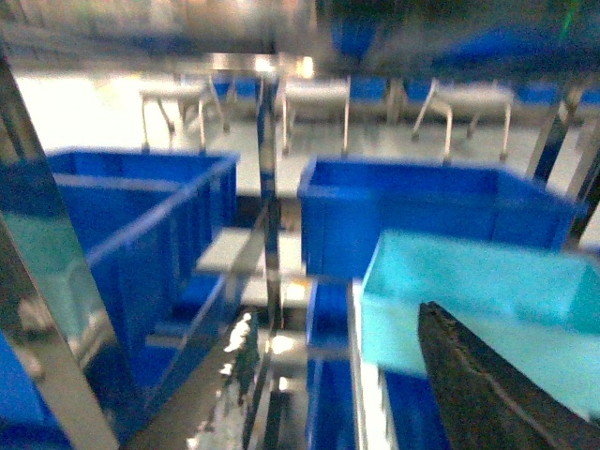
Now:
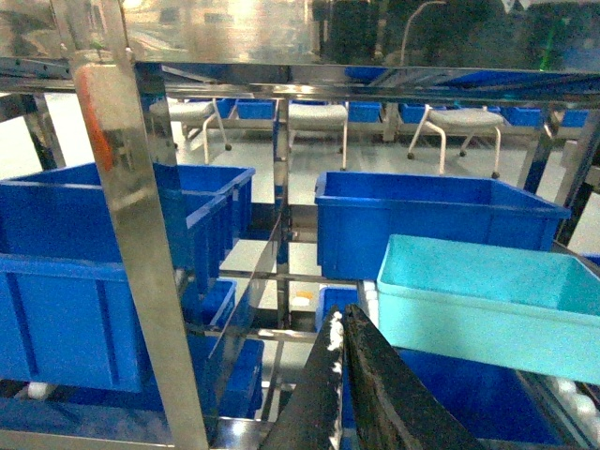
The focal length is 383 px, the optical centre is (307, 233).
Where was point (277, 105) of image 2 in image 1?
[263, 87]
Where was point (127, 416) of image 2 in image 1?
out of view
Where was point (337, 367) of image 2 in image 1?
on the gripper
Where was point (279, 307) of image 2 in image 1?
[270, 301]
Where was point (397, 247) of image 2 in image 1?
[388, 248]
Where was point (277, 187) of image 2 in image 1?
[263, 175]
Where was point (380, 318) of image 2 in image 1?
[363, 336]
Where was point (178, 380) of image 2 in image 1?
[93, 436]
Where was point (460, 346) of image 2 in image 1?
hidden
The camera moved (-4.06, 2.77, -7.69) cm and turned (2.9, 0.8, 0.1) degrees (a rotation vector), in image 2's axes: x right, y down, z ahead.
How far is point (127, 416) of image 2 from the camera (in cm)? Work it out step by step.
In image 1: out of view, so can't triangulate
Estimated depth ≈ 42.1 cm
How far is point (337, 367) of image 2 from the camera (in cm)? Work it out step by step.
In image 1: it moves with the camera, so can't triangulate
Estimated depth ≈ 7.6 cm
